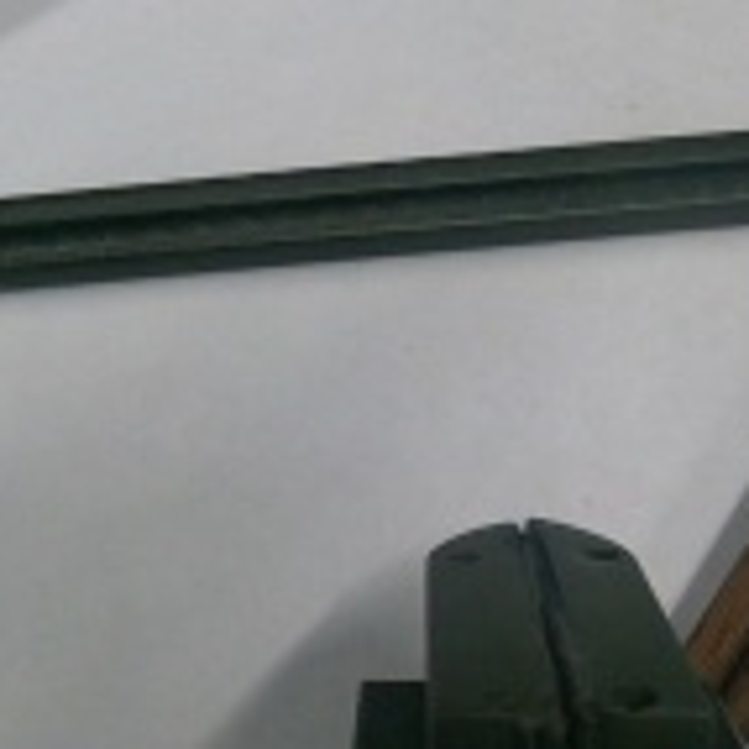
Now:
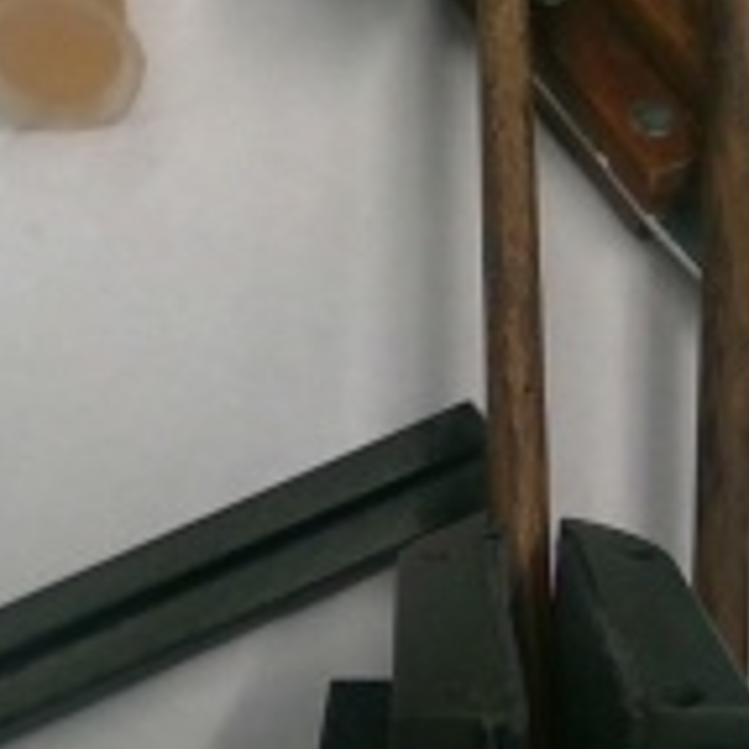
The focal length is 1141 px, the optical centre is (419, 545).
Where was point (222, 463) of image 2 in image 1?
out of view
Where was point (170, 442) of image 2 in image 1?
out of view
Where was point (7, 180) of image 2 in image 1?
out of view
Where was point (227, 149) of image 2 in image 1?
out of view
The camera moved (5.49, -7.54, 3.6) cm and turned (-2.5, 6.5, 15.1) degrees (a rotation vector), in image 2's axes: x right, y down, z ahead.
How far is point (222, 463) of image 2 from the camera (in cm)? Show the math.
Same point in image 1: out of view, so can't triangulate
Depth by eye ≈ 13.1 cm
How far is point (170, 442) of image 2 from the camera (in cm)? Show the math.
Same point in image 1: out of view, so can't triangulate
Depth by eye ≈ 13.1 cm
